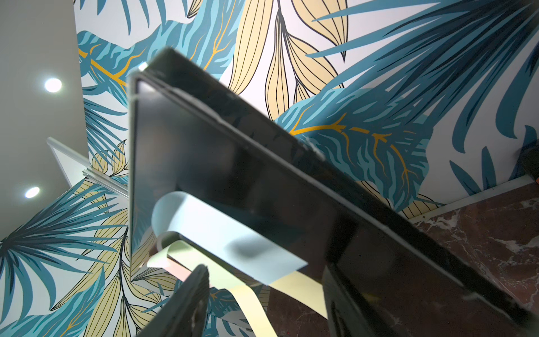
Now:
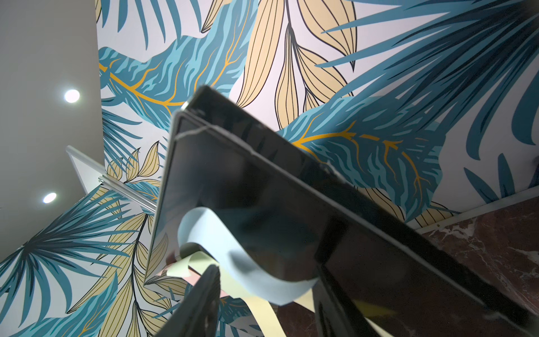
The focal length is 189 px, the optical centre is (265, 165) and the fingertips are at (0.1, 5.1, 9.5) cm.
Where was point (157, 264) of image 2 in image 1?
[142, 257]
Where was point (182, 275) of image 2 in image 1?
[162, 265]
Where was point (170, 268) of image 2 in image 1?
[151, 258]
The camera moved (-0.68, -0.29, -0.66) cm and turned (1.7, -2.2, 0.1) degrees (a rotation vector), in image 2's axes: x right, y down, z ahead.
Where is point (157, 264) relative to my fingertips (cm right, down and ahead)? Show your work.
In image 1: (142, 257)
Lens distortion: small
Corrected for the turn = (142, 257) rotated by (-1.7, 2.2, -0.1) degrees = (151, 262)
Shift in x = 151 - 157 = -6 px, too small to triangulate
Depth ≈ 19.6 cm
Right of the camera ≈ -11.2 cm
Down from the camera ≈ 9.6 cm
Offset = (right, down, depth) - fingertips = (-11.2, 9.6, 19.6) - (0.1, 5.1, 9.5) = (-11.3, 4.5, 10.1) cm
If I closed now, would that point be between the fingertips? no
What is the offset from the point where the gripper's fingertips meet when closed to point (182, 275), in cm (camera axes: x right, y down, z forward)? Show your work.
In image 1: (162, 265)
Lens distortion: small
Corrected for the turn = (162, 265) rotated by (-1.7, 2.2, -0.1) degrees = (170, 270)
Shift in x = 170 - 182 = -12 px
Pixels from centre = 170 - 265 = -95 px
Depth = (focal length × move right - pixels from centre × move ahead) / shift = (189 × (-0.68) - (-95) × (-0.66)) / (-12) = (-128.52 - 62.7) / (-12) = -191.22 / (-12) = 15.9 cm
Right of the camera ≈ -7.0 cm
Down from the camera ≈ 8.6 cm
Offset = (right, down, depth) - fingertips = (-7.0, 8.6, 15.9) - (0.1, 5.1, 9.5) = (-7.1, 3.5, 6.4) cm
If I closed now, would that point be between the fingertips? no
